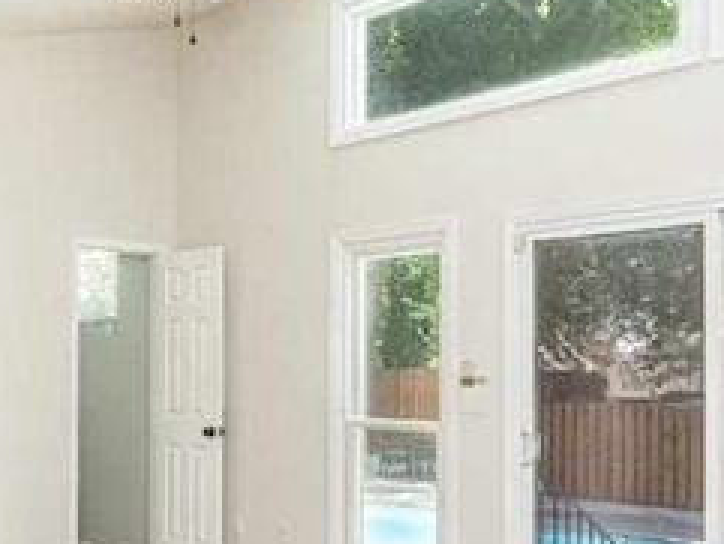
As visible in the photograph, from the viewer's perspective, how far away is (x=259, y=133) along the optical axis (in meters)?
6.37

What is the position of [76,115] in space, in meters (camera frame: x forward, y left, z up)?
(6.46, 1.75, 0.94)

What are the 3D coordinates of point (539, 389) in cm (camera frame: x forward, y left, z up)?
(486, -80, -54)

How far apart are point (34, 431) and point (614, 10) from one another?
12.7ft

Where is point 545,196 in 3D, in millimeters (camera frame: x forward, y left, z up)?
(4865, -804, 322)

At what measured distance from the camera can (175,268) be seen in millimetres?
6735

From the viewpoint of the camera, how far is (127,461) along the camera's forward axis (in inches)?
292

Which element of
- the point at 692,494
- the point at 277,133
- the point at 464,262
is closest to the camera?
the point at 692,494

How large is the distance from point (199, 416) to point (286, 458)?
789 millimetres

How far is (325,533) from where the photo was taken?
574 cm

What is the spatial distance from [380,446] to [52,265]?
2.28 m

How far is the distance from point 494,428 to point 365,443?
3.14 feet

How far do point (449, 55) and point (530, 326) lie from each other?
1480 millimetres

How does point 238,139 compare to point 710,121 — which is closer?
point 710,121

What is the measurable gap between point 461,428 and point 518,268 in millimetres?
809

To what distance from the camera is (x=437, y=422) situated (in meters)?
5.25

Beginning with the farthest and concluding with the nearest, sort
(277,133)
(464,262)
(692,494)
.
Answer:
1. (277,133)
2. (464,262)
3. (692,494)

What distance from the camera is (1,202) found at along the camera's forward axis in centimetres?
609

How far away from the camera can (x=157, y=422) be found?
682cm

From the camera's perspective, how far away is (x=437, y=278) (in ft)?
17.6

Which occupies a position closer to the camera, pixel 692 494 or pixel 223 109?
pixel 692 494

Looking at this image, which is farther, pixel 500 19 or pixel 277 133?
pixel 277 133

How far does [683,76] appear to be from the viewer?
446 cm
